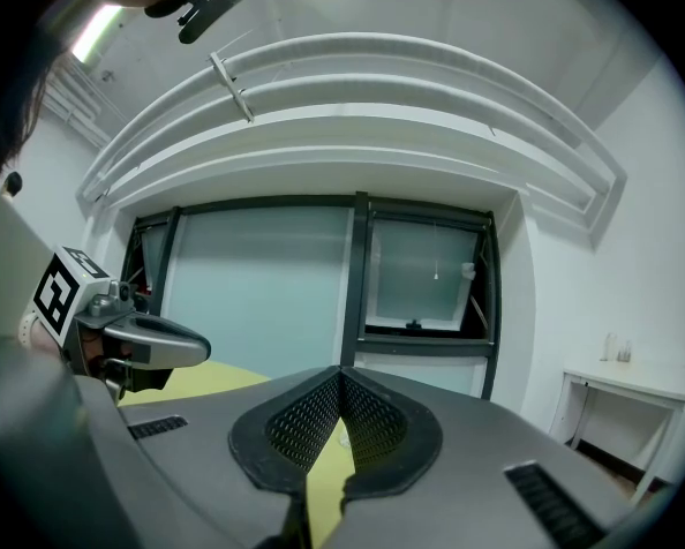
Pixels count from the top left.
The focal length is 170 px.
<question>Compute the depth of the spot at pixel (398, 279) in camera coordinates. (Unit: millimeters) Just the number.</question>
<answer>1139</answer>
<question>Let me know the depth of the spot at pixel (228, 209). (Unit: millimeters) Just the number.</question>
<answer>1130</answer>
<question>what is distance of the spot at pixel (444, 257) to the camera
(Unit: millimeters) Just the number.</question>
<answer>1086</answer>
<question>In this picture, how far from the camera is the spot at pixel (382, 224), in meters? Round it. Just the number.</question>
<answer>1.11</answer>
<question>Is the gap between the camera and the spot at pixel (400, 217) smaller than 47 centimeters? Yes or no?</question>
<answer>No</answer>
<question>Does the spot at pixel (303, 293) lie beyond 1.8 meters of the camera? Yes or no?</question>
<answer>No</answer>
